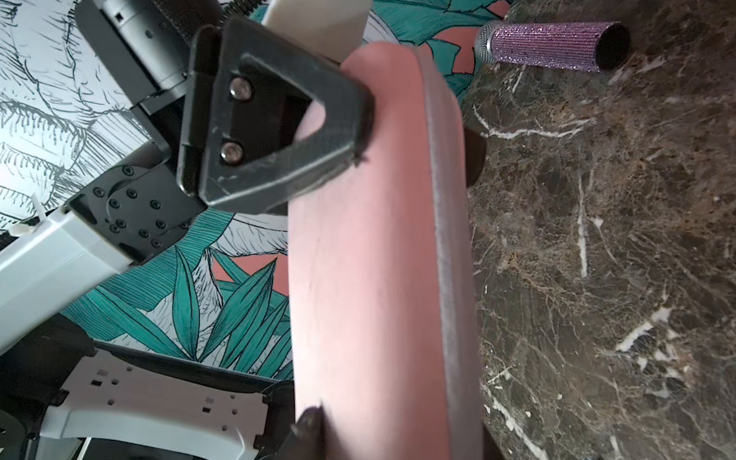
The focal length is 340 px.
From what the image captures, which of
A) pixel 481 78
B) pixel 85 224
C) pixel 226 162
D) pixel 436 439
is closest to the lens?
pixel 436 439

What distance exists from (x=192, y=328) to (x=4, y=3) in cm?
54.1

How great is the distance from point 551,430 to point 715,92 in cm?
24.1

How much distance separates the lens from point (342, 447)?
0.08m

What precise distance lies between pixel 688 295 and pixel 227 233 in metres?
0.64

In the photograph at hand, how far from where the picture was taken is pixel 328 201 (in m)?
0.09

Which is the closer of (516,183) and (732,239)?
(732,239)

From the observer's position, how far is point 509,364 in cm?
29.5

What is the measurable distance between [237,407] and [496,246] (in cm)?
34.5

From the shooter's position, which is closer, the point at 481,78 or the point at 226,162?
the point at 226,162

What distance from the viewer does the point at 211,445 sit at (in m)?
0.38

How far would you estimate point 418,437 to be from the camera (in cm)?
6.9

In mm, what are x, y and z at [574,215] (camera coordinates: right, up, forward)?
(176, 11, 279)

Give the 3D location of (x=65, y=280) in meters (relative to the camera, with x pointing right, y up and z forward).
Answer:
(-0.214, -0.033, 0.253)

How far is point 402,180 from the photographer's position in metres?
0.08

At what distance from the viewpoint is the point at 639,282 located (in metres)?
0.22

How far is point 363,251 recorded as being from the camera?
8.0 centimetres

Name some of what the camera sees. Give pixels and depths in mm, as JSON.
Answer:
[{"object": "pink shell", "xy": [367, 277], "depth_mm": 78}, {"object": "glittery purple microphone", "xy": [556, 46], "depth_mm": 317}]
